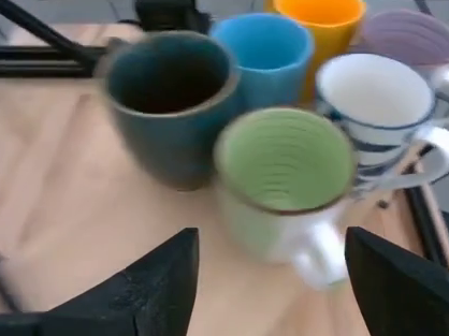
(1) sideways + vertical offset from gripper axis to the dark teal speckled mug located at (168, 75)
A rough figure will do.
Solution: left: 7 centimetres, up: 4 centimetres
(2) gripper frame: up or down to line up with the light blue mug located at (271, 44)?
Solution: up
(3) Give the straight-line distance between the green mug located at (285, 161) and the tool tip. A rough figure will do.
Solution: 14 centimetres
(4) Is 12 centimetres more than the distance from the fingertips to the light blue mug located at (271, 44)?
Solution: no
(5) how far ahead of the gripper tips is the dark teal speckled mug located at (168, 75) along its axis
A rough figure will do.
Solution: 21 centimetres
